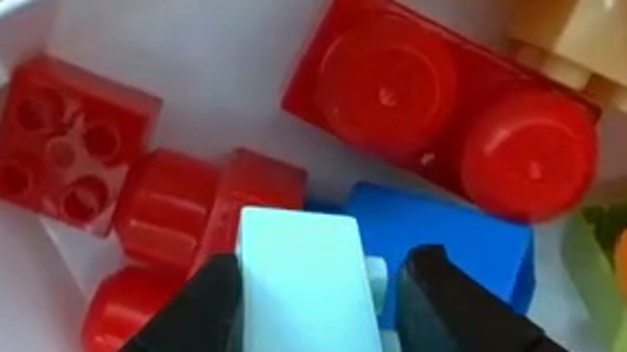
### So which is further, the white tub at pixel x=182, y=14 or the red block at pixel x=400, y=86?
The white tub

